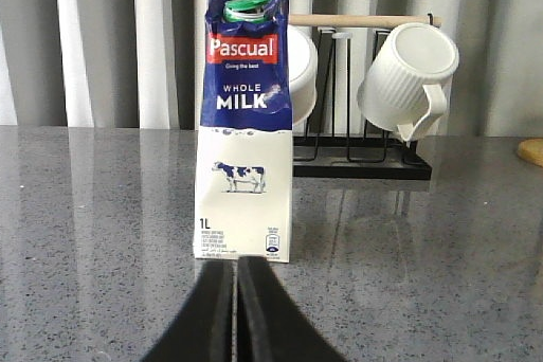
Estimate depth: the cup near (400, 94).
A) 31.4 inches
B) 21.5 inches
B
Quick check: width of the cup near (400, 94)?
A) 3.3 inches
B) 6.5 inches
A
